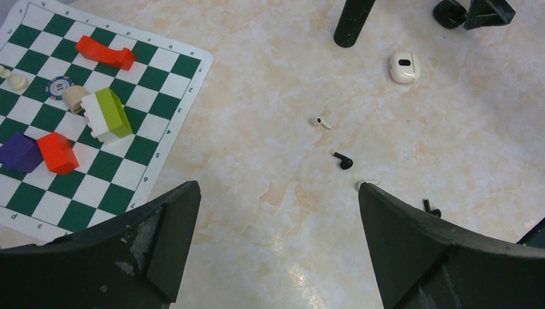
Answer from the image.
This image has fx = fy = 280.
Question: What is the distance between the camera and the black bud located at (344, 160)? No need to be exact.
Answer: 16 inches

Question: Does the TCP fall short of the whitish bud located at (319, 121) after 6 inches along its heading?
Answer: yes

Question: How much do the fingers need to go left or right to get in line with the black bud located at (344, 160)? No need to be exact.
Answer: 4 inches to the right

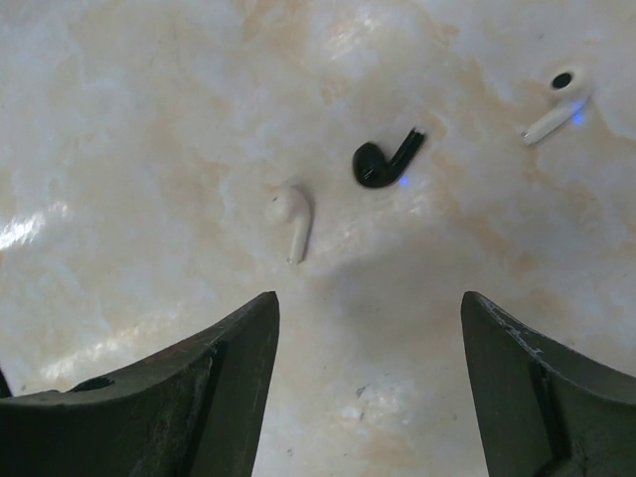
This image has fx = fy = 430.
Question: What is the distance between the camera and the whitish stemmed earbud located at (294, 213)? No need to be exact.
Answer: 7 inches

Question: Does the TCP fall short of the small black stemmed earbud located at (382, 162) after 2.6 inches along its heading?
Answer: no

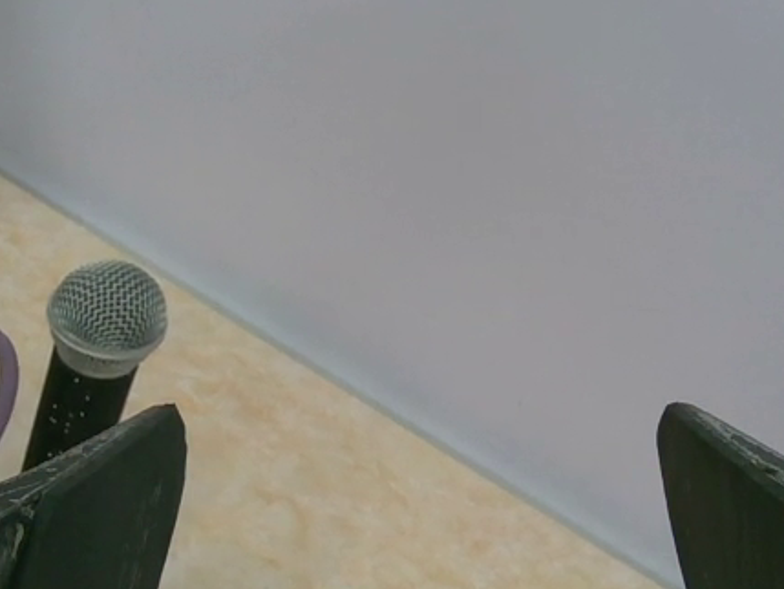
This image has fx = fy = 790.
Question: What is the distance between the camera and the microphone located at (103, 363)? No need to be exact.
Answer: 14 inches

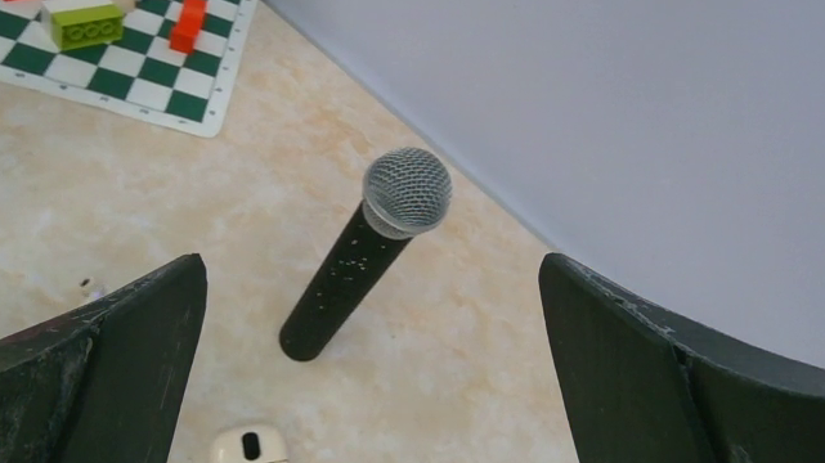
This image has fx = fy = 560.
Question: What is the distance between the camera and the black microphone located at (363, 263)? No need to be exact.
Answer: 14 inches

